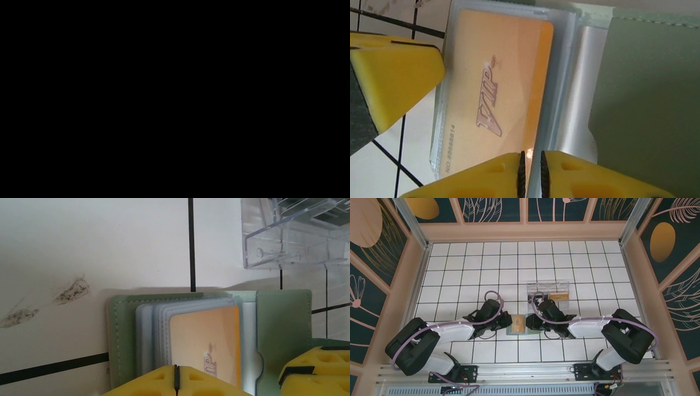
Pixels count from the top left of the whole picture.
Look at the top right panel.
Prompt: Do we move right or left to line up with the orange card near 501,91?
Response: left

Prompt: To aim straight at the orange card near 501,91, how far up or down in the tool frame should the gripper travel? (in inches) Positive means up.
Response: 0.1

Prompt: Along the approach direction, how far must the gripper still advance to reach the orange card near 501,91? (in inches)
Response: 1.5

